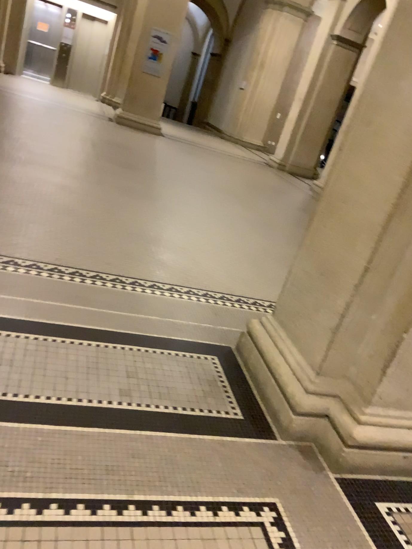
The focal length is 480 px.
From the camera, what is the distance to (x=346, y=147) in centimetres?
206

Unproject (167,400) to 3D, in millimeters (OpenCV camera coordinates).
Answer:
(-166, 549, 2076)

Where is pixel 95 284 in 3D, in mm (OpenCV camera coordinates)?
(-668, 61, 2900)

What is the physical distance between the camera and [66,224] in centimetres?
374

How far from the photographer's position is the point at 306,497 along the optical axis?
177 centimetres

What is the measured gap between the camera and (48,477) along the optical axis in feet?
4.99

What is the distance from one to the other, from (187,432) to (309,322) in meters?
0.72

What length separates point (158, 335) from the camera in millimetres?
2550

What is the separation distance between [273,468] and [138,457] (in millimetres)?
532

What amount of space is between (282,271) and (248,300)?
104 cm

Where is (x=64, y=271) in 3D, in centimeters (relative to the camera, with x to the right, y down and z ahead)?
(-87, -2, 295)

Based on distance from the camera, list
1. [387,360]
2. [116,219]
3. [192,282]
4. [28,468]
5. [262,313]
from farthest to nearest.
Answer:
[116,219] → [192,282] → [262,313] → [387,360] → [28,468]

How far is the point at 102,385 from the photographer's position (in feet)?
6.67

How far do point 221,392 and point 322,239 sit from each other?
847 millimetres

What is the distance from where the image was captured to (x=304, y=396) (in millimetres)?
2075

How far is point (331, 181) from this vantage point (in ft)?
7.04

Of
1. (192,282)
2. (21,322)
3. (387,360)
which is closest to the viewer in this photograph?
(387,360)

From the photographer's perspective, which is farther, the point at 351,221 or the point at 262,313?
the point at 262,313

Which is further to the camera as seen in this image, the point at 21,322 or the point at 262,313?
the point at 262,313

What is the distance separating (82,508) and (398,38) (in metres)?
2.03

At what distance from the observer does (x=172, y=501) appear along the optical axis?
5.15ft

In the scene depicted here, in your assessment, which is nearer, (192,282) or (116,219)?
(192,282)

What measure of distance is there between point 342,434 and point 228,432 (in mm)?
471
